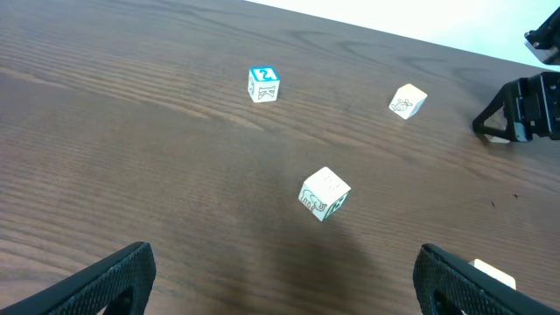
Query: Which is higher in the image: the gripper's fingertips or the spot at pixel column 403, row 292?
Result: The gripper's fingertips
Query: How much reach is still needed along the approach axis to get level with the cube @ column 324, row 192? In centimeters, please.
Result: 12.7 cm
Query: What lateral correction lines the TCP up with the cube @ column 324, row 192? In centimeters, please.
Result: Right 3.5 cm
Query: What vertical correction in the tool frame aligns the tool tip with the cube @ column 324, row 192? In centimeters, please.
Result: Down 5.7 cm
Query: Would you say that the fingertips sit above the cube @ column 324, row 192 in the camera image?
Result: No
